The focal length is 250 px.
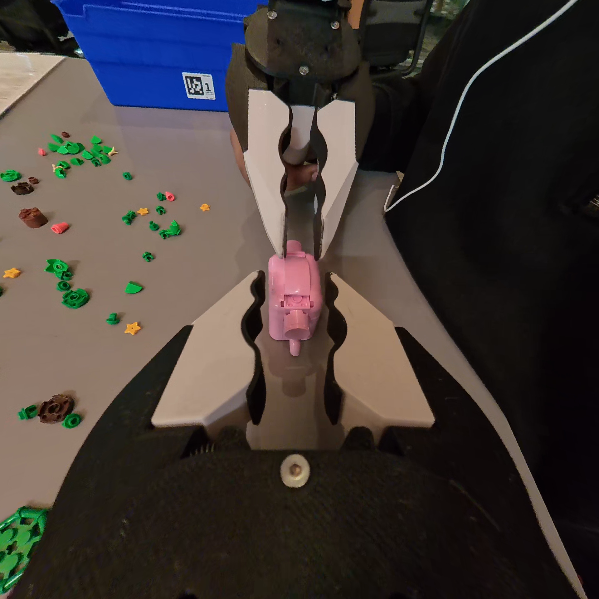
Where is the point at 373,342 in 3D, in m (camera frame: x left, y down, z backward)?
(-0.026, 0.015, -0.087)

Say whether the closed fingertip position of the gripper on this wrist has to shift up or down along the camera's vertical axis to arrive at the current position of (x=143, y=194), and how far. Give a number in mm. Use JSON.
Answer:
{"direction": "up", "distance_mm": 98}

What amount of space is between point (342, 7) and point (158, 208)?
0.709ft

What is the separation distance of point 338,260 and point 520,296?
5.42 inches

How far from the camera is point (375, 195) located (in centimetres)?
31.4

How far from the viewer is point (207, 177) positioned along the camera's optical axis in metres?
0.299

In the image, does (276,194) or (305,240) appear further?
(305,240)

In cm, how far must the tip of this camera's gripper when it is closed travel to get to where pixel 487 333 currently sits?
14.5

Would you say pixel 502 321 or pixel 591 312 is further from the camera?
pixel 502 321

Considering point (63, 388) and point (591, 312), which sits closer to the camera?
point (591, 312)

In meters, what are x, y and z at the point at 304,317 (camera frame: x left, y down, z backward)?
(-0.003, 0.011, -0.151)

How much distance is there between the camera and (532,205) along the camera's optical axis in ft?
0.518

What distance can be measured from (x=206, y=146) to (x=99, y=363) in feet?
0.981

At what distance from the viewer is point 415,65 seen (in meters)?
1.533

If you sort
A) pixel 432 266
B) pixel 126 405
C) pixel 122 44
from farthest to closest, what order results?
pixel 122 44
pixel 432 266
pixel 126 405

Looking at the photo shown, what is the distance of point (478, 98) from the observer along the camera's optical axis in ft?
0.606

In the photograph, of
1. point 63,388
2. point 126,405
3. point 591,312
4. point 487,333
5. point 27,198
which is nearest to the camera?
point 126,405

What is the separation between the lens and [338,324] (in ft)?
0.335

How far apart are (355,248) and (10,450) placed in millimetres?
280

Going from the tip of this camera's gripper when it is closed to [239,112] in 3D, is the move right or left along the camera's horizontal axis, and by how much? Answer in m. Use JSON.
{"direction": "left", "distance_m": 0.036}

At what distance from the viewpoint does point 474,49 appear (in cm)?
18.6

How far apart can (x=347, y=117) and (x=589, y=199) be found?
141mm

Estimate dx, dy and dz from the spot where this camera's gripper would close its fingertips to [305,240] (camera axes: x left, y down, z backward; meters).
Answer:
(-0.006, -0.045, -0.101)

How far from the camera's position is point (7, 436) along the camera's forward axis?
142mm

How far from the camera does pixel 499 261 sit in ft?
0.582

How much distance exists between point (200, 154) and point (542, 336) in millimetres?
388

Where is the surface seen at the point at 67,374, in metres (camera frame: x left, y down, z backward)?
(0.151, 0.049, -0.163)
